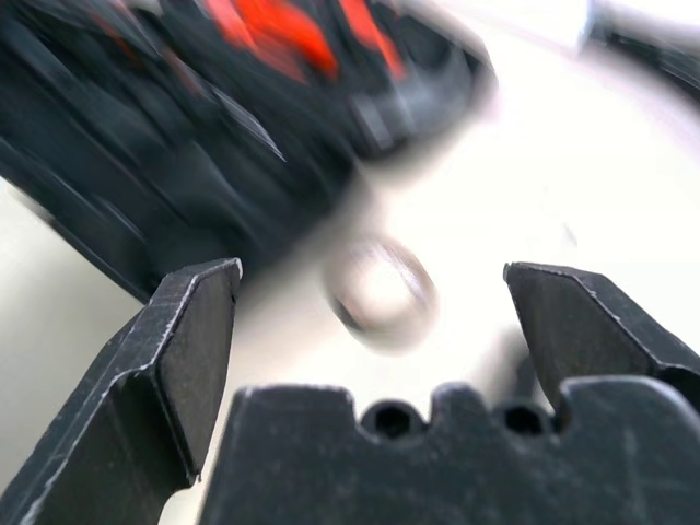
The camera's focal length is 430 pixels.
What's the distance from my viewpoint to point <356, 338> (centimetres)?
The depth is 21 cm.
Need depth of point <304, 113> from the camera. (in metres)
Around 0.24 m.
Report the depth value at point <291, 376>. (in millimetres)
198 mm, roughly.
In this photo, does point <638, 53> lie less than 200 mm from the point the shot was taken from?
No
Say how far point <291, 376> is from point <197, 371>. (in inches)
About 5 in.
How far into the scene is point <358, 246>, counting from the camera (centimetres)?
Somewhere near 23 cm.
